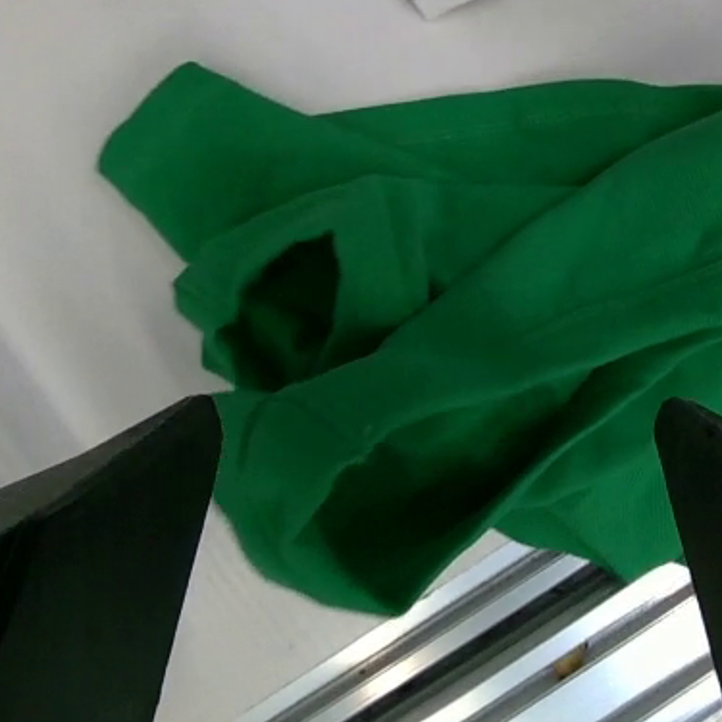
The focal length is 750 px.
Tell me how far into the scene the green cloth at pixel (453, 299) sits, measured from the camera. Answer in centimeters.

24.1 cm

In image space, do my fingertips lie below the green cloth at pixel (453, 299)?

yes

